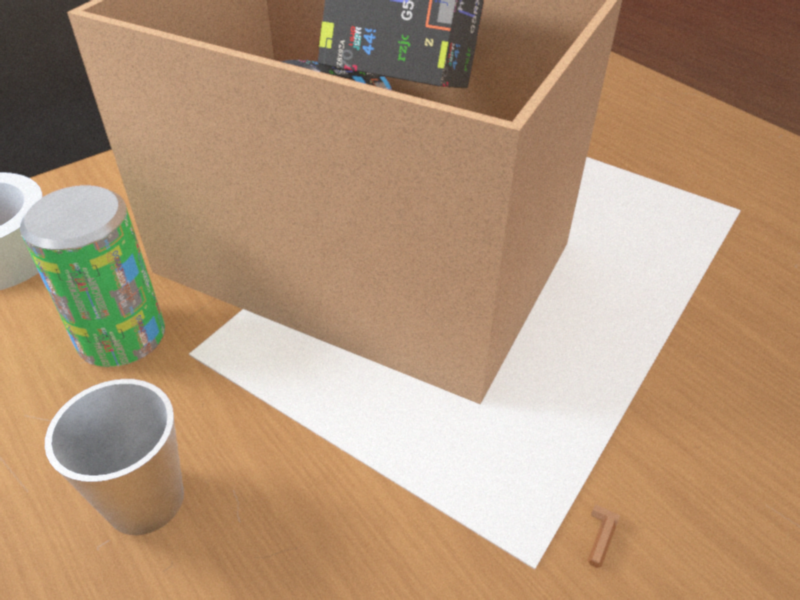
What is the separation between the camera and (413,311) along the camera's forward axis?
1.535 feet

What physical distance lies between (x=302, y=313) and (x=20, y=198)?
0.288 m

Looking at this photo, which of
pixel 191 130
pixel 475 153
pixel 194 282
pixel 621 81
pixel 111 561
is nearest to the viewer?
pixel 475 153

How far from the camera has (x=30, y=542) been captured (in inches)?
16.72

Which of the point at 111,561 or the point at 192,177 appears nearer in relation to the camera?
the point at 111,561

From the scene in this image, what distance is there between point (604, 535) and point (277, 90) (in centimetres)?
32.5

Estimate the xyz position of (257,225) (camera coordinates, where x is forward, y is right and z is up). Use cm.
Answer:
(48.8, -9.9, 5.2)

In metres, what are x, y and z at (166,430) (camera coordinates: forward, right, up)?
(0.389, -0.129, -0.072)

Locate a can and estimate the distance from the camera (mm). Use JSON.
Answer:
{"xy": [95, 274], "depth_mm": 458}

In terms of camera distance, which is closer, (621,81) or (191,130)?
(191,130)

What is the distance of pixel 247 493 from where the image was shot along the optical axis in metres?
0.449

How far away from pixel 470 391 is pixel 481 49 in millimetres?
261

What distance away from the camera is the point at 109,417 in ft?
1.390

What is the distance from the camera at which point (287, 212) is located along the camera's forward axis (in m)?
0.464

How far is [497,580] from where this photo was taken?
41.0cm

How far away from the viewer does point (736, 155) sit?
2.402 ft

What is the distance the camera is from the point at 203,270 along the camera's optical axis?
556 mm

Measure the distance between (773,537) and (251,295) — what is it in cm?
39.2
